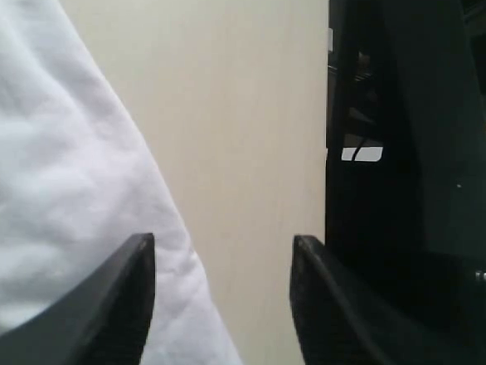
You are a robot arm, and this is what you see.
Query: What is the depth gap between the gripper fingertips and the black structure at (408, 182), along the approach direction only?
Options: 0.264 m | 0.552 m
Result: 0.264 m
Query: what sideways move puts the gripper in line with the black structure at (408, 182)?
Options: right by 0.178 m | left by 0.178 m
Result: right by 0.178 m
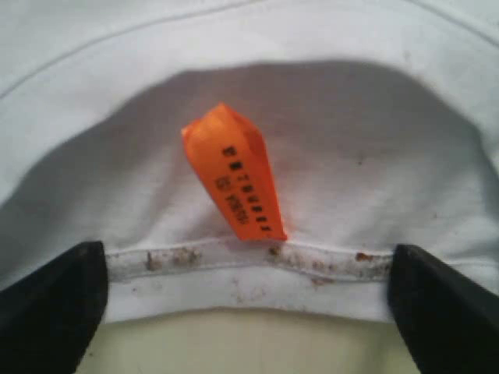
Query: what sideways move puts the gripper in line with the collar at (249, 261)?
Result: left by 0.001 m
